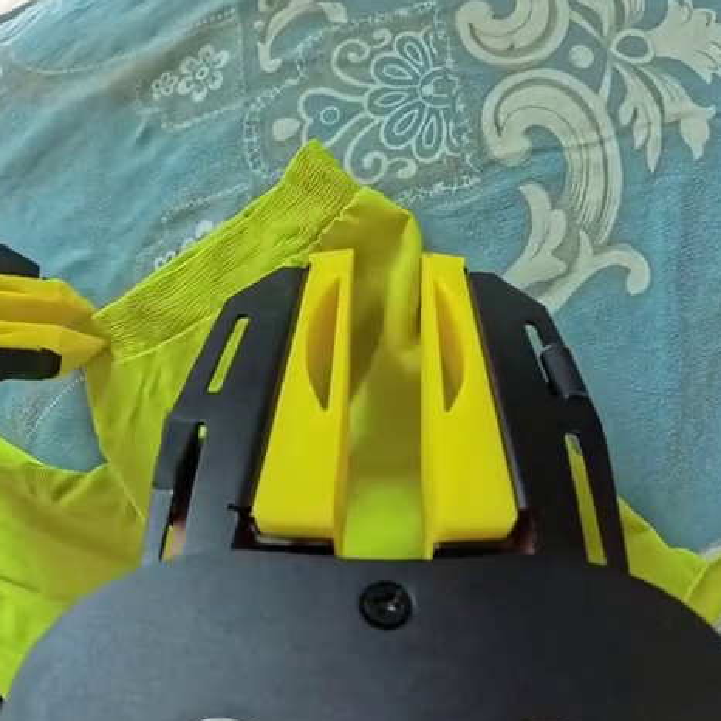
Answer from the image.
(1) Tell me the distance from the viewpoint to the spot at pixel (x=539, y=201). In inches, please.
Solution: 7 in
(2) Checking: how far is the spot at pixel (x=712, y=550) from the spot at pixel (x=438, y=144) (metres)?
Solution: 0.25 m
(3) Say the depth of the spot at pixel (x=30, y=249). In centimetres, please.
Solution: 24 cm
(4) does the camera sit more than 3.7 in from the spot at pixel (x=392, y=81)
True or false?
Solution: true
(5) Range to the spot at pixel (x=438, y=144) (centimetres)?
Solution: 18 cm
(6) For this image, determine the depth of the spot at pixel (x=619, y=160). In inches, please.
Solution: 6 in
